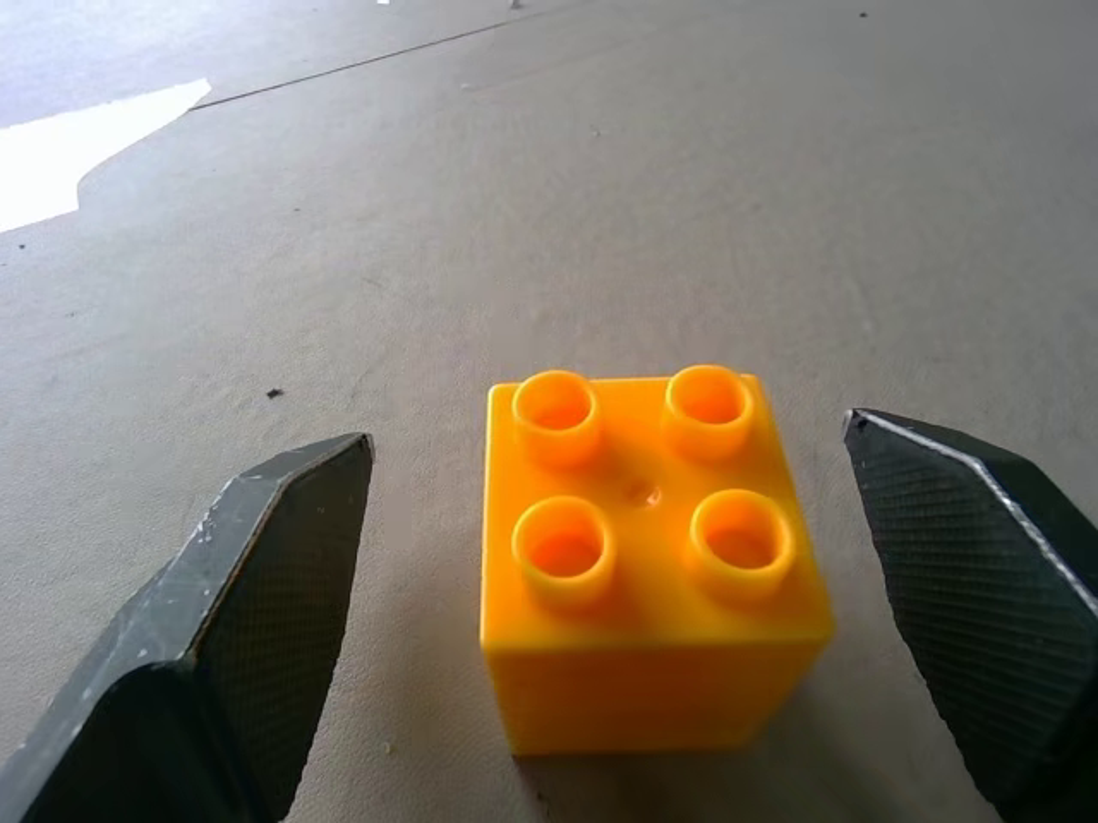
1. width of the yellow brick at (647,556)?
[A] 35 mm
[B] 66 mm
[C] 18 mm
[A]
2. The length of the yellow brick at (647,556) is what?
[A] 26 mm
[B] 92 mm
[C] 49 mm
[C]
3. Give me the range from the camera to the yellow brick at (647,556).
[A] 72 mm
[B] 40 mm
[C] 22 mm
[A]
